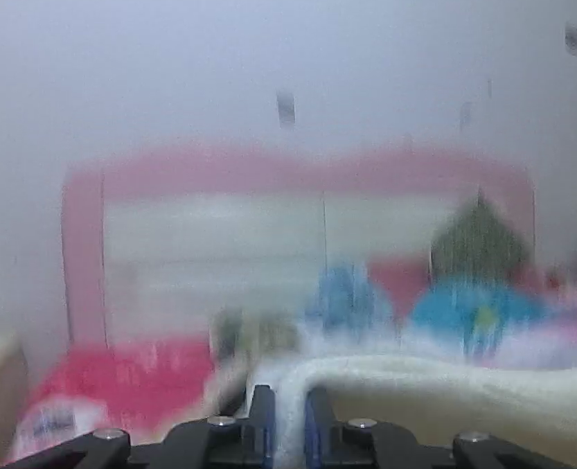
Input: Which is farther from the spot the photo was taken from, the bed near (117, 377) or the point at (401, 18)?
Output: the point at (401, 18)
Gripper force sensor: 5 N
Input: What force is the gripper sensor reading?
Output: The gripper force sensor reads 5 N.
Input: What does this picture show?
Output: It is a blurry view of a bed with a pink-framed headboard and assorted colourful items on it, with pale fabric and part of a black gripper in front.
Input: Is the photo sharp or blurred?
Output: Blurred
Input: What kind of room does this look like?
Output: A bedroom
